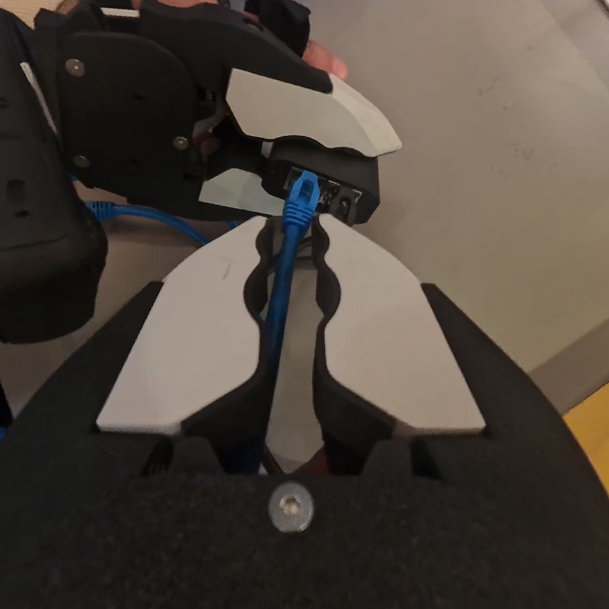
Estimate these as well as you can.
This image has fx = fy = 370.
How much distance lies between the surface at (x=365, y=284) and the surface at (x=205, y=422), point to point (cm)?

Approximately 5.0 cm

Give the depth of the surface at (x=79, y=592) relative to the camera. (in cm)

Approximately 4.7 cm

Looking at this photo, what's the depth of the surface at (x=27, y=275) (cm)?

Approximately 7.8 cm

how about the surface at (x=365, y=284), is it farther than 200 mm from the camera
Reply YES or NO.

NO

